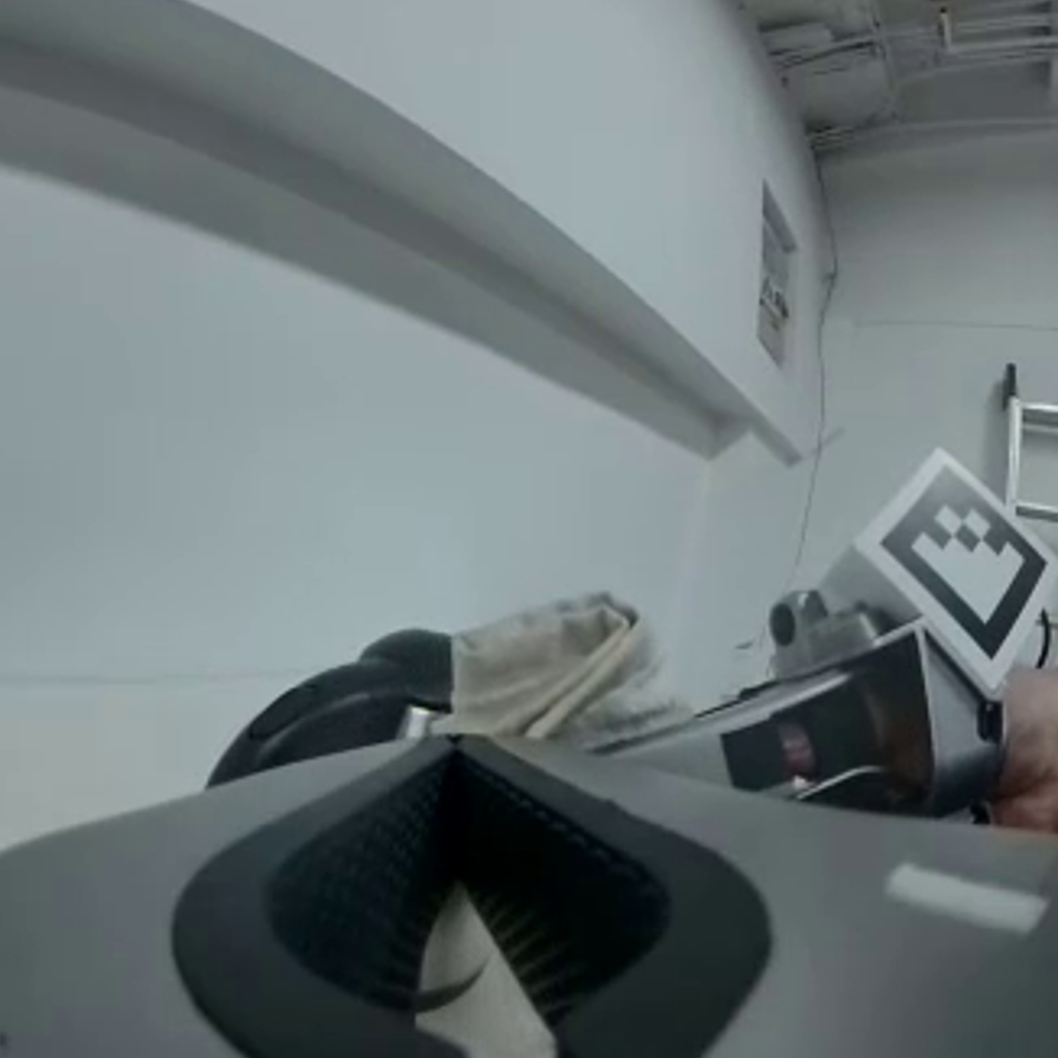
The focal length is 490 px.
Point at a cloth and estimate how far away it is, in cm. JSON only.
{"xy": [556, 666], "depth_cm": 16.2}
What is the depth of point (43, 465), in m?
0.418
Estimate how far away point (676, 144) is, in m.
0.828
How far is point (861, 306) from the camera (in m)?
1.594
